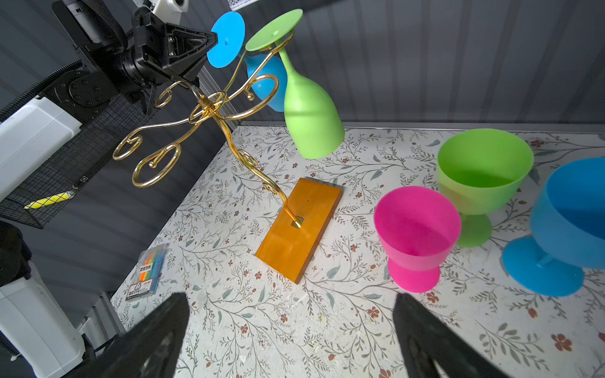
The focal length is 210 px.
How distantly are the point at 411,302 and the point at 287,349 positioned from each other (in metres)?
0.36

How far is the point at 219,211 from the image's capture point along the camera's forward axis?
2.140ft

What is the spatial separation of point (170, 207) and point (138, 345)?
0.84m

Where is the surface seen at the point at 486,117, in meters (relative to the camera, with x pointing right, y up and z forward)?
(0.415, 0.134, 0.449)

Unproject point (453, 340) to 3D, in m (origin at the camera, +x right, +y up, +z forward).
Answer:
(0.053, -0.047, 0.068)

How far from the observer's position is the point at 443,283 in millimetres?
326

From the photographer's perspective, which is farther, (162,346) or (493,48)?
(493,48)

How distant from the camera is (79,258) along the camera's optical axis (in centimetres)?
62.4

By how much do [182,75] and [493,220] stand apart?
1.794ft

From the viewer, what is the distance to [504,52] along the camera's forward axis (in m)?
0.35

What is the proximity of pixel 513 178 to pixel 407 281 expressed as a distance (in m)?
0.19

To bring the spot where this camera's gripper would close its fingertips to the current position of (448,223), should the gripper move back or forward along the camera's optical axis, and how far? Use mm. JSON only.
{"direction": "forward", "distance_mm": 152}

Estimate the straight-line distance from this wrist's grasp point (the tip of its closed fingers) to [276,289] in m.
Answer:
0.38

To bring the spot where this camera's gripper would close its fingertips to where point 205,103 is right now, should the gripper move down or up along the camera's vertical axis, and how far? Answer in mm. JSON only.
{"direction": "up", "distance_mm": 143}

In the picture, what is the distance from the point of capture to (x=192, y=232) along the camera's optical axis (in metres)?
0.65

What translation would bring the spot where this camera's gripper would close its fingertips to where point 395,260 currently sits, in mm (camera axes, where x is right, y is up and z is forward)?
(126, -36, 160)

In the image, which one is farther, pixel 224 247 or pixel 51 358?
pixel 224 247

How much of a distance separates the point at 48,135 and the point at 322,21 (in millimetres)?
511

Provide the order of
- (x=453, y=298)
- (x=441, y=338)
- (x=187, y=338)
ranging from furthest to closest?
(x=187, y=338) > (x=453, y=298) > (x=441, y=338)

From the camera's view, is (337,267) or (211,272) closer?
(337,267)

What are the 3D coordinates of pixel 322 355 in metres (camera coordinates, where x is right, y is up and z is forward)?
(0.050, -0.259, 0.342)

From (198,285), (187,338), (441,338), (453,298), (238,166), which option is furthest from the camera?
(238,166)

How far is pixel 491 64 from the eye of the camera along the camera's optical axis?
375mm

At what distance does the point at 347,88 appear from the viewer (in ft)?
1.84

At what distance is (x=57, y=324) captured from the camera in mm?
351

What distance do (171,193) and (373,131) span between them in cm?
72.8

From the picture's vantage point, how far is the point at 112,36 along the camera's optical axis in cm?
32.1
